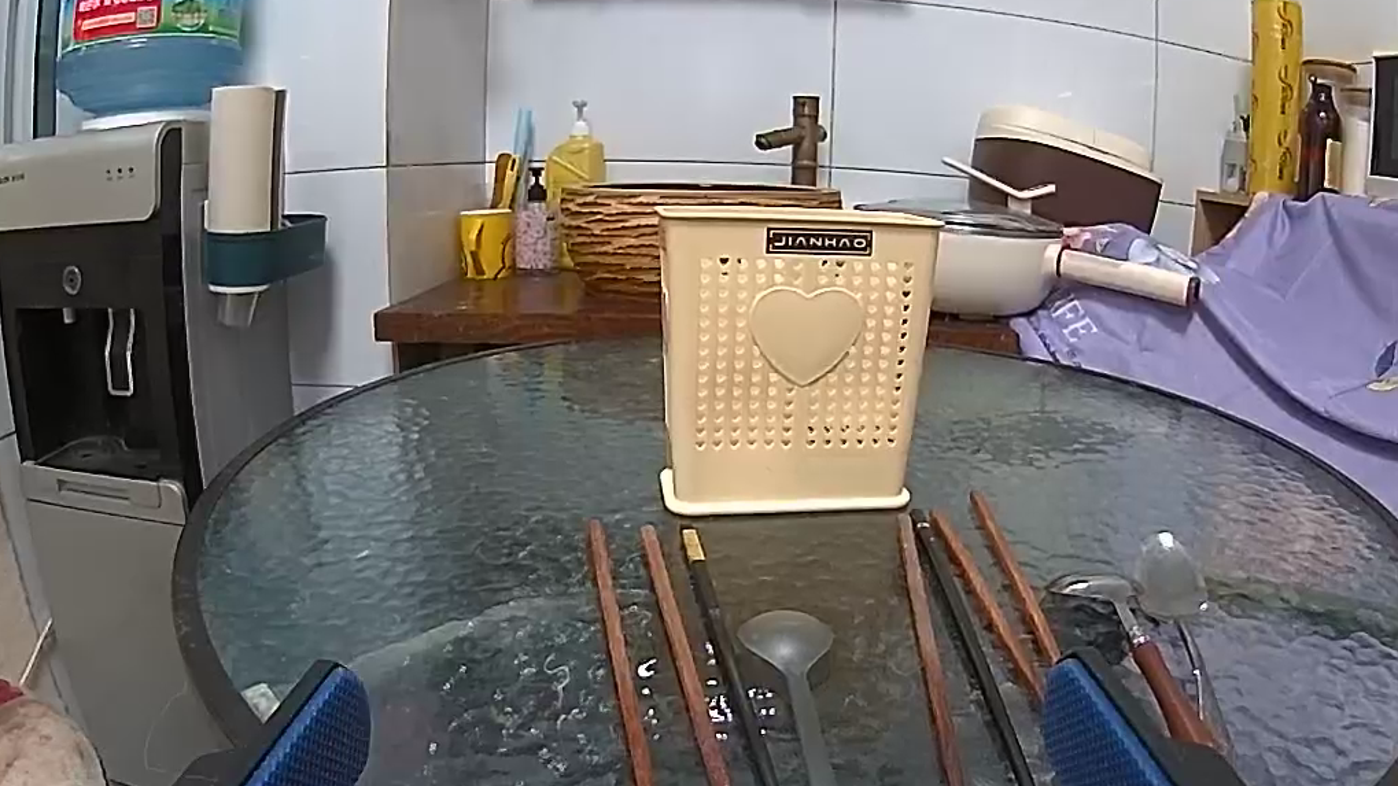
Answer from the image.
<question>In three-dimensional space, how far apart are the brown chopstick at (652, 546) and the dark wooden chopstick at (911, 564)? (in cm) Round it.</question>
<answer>12</answer>
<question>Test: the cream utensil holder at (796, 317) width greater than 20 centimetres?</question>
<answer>no</answer>
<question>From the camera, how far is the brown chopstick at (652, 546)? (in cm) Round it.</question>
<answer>39</answer>
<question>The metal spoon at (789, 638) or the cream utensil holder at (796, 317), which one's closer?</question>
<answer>metal spoon</answer>
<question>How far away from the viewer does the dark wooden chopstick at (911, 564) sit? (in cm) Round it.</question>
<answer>37</answer>
